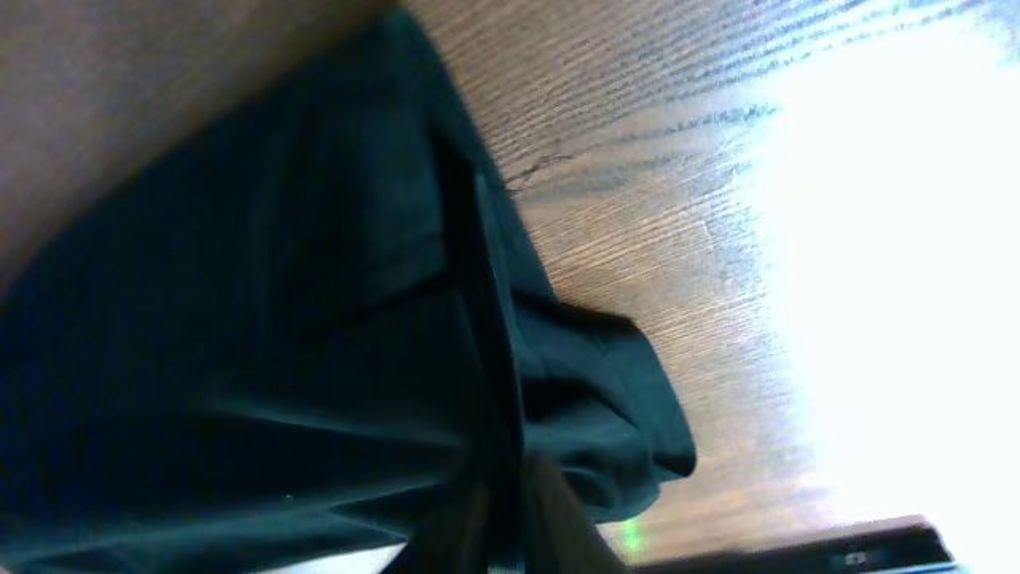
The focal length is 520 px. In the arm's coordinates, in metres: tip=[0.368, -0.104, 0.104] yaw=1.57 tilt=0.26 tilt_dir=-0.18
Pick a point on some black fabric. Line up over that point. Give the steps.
Black fabric: pixel (295, 349)
Spot straight below the gripper: (522, 182)
Error right in the image ≈ -0.094 m
Error up in the image ≈ -0.073 m
Image right, in the arm's axes = (cos(yaw), sin(yaw)) = (cos(1.57), sin(1.57)) = (0.001, 1.000)
Image up, in the arm's axes = (-sin(yaw), cos(yaw)) = (-1.000, 0.001)
Move = error right · image right + error up · image up = -0.094 · (0.001, 1.000) + (-0.073) · (-1.000, 0.001) = (0.073, -0.094) m
Target = tip + move = (0.368, -0.104) + (0.073, -0.094) = (0.441, -0.198) m
Length of the move = √(0.073² + (-0.094)²) = 0.119 m
Lined up already (within 0.02 m)? 0.119 ≥ 0.02, so no
